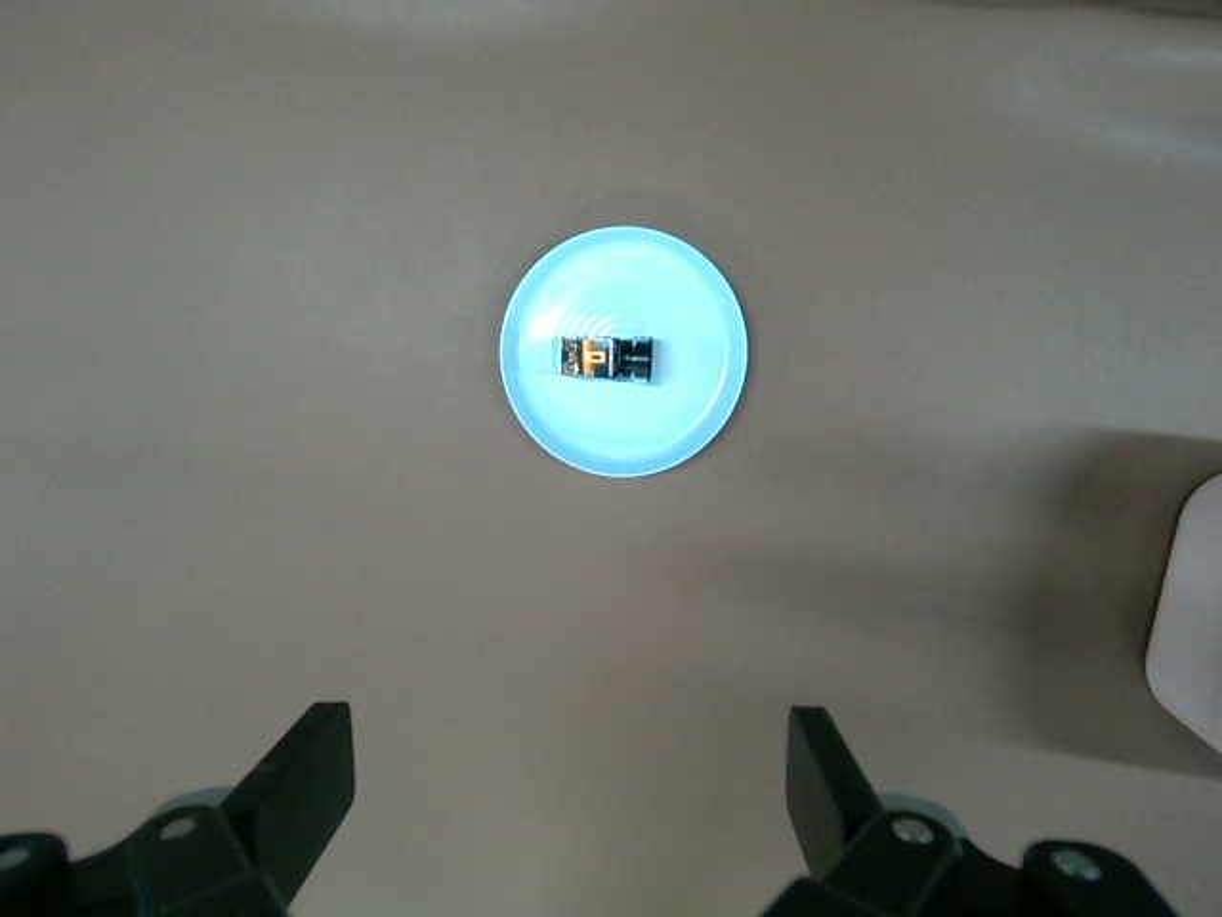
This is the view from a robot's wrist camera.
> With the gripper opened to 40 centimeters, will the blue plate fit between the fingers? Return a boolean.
True
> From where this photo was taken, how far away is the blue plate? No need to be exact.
56 centimeters.
